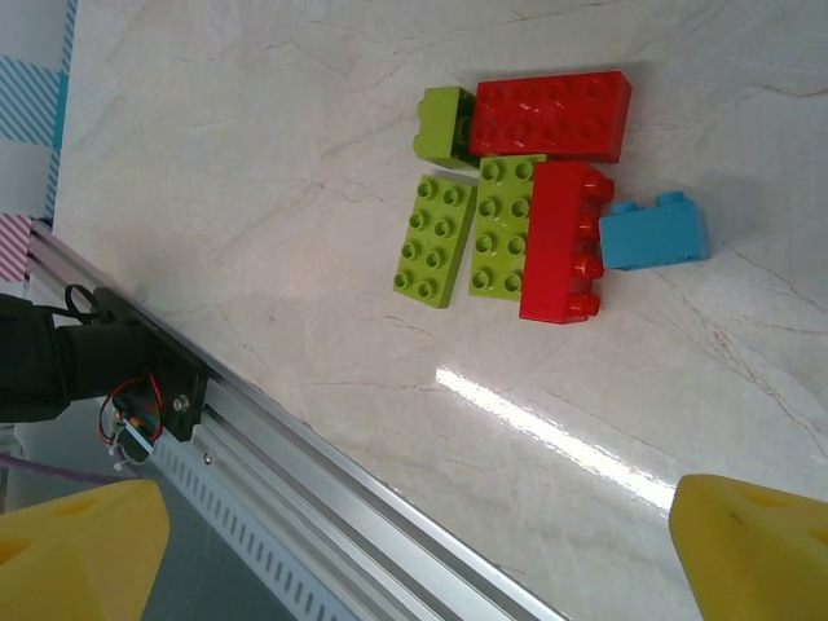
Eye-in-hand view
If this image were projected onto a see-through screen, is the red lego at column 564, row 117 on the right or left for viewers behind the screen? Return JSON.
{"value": "left"}
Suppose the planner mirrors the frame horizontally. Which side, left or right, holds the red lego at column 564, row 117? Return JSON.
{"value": "left"}
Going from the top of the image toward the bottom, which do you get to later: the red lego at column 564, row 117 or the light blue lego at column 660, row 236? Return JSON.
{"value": "the light blue lego"}
